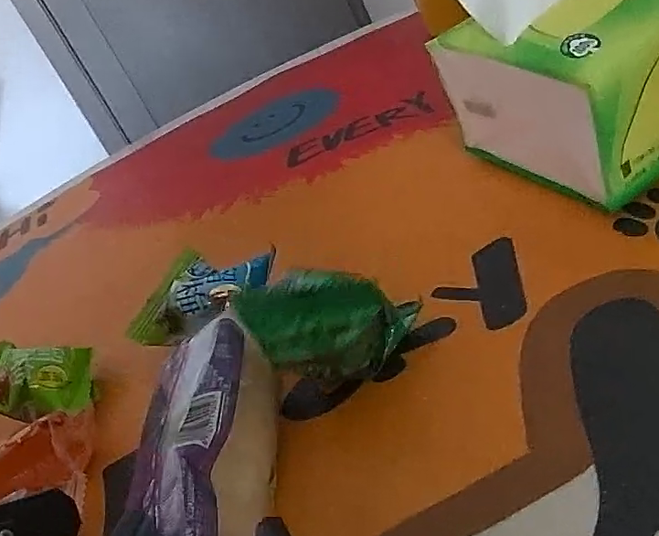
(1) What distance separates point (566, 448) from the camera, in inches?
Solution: ~7 in
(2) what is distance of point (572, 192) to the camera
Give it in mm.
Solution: ~261 mm
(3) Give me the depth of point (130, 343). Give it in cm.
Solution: ~30 cm
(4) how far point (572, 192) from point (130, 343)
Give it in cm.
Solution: ~20 cm
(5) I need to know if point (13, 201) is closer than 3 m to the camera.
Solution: yes
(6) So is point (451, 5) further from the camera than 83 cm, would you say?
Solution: no
